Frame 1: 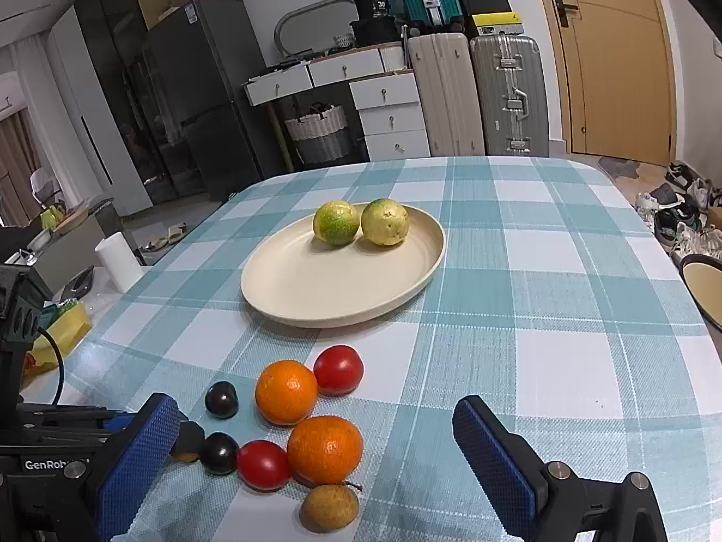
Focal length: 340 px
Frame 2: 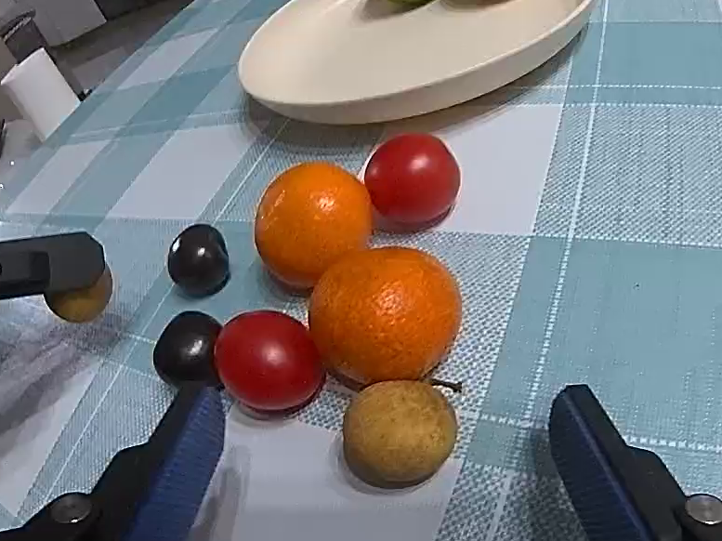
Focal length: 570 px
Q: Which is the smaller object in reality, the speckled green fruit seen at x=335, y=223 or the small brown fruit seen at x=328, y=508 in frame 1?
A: the small brown fruit
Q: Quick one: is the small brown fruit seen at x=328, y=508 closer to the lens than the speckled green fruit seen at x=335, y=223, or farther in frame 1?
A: closer
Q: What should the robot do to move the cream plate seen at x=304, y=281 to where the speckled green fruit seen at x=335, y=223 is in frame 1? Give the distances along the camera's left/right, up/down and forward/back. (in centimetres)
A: 3.0 cm to the right, 6.1 cm up and 0.7 cm forward
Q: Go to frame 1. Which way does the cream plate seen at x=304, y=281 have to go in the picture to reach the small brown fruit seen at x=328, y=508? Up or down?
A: down
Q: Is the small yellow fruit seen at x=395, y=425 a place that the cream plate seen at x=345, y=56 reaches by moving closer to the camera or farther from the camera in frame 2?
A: closer
